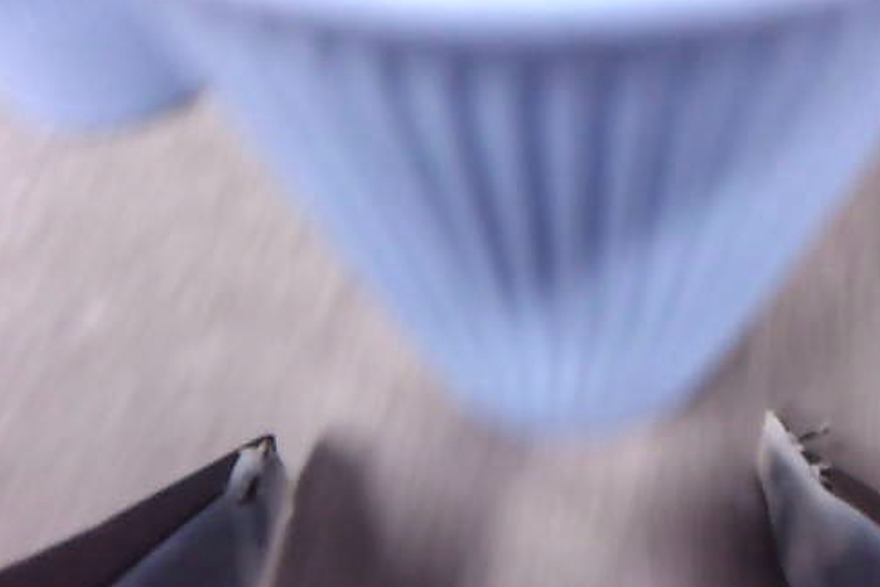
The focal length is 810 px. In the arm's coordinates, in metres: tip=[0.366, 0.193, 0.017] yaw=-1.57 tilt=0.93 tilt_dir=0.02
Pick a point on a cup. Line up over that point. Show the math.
Cup: pixel (553, 235)
Spot straight below the gripper: (530, 461)
Error right in the image ≈ 0.003 m
Error up in the image ≈ -0.007 m (as if seen from straight overhead; perspective puts the point's pixel above the landing spot)
Image right, in the arm's axes = (cos(yaw), sin(yaw)) = (cos(-1.57), sin(-1.57)) = (0.001, -1.000)
Image up, in the arm's axes = (-sin(yaw), cos(yaw)) = (1.000, 0.001)
Move = error right × image right + error up × image up = 0.003 × (0.001, -1.000) + (-0.007) × (1.000, 0.001) = (-0.007, -0.003) m
Target = tip + move = (0.366, 0.193) + (-0.007, -0.003) = (0.359, 0.190) m
Length of the move = √((-0.007)² + (-0.003)²) = 0.008 m
Lined up before the move (within 0.02 m)? 0.008 < 0.02, so yes
